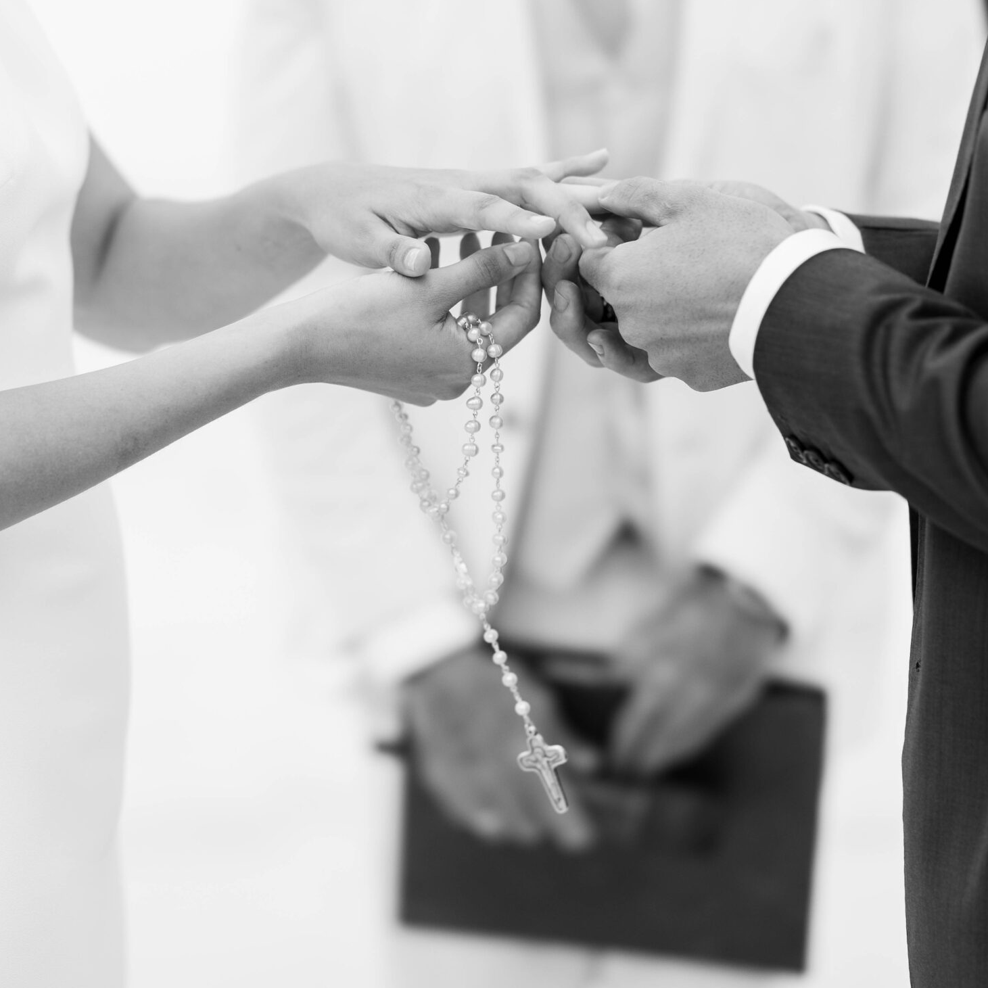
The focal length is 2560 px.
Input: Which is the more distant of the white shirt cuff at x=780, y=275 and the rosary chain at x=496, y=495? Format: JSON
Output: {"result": "rosary chain"}
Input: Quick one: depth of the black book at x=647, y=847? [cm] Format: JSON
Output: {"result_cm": 189.0}
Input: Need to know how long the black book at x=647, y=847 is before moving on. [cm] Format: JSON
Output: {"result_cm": 31.3}
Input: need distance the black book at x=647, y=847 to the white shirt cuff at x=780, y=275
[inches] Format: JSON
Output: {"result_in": 29.4}
